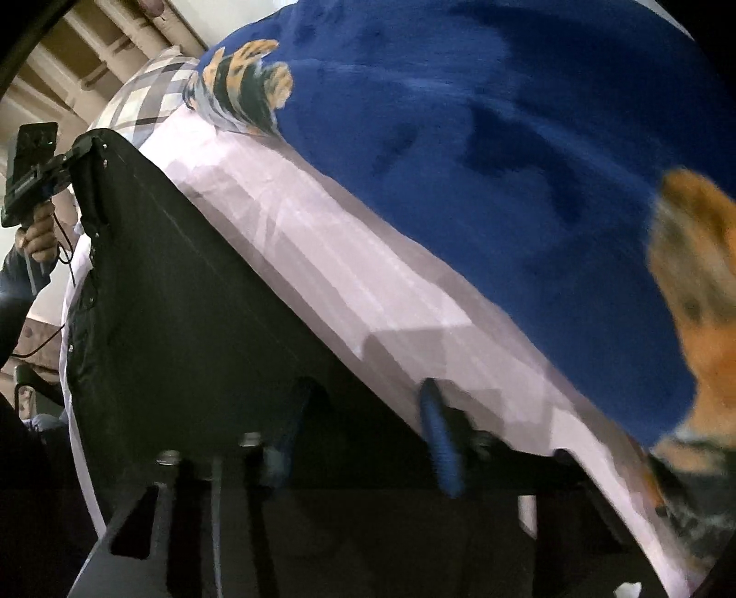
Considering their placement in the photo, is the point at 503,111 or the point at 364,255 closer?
the point at 503,111

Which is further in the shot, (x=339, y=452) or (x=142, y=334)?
(x=142, y=334)

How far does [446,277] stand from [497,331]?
3.5cm

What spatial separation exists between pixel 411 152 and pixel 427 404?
0.086 metres

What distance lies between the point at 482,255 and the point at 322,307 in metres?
0.095

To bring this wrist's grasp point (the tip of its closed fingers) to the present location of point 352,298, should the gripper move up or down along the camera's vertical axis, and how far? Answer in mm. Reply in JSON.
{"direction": "up", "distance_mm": 43}

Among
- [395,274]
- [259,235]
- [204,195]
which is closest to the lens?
[395,274]

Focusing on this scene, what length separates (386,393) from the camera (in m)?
0.128

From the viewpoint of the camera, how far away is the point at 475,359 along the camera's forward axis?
0.120 metres

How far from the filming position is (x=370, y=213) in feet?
0.510

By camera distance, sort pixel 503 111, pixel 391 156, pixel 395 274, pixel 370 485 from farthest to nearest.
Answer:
pixel 395 274
pixel 370 485
pixel 391 156
pixel 503 111

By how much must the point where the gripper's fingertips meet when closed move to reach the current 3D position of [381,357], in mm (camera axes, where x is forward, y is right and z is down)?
(4, 6, -15)

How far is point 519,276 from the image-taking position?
6.8 centimetres

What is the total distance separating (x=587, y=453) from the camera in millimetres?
90

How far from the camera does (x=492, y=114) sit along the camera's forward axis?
0.045 metres

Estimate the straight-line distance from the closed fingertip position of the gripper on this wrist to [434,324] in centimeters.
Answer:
4.3

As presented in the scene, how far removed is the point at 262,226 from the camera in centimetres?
18.3

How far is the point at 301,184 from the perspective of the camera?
7.10 inches

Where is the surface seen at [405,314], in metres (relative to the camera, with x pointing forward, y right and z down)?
(0.135, 0.019, 0.001)

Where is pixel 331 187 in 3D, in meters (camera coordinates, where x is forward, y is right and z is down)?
(0.170, -0.022, -0.080)

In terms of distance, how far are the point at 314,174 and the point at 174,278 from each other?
4.74 inches

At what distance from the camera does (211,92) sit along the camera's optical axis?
0.602 feet

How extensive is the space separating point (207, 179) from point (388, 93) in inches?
9.72

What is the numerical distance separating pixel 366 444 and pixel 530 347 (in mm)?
85

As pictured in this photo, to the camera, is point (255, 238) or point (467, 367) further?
point (255, 238)

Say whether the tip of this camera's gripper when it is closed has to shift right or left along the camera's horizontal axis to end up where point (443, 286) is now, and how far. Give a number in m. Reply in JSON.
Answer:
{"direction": "right", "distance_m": 0.036}

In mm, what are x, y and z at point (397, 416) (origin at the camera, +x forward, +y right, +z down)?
(123, 14, 47)
